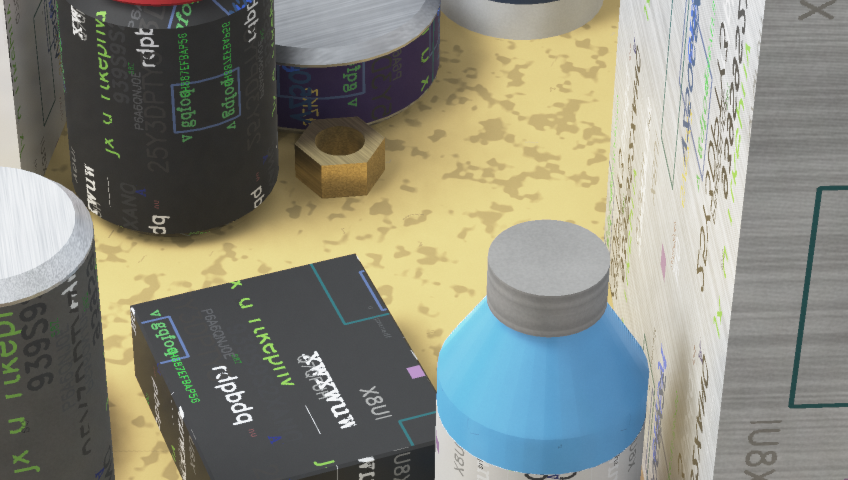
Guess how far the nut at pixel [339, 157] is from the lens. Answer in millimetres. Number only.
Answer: 845
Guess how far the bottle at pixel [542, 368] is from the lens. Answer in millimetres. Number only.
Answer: 639
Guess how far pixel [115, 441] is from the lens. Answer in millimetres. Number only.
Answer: 758
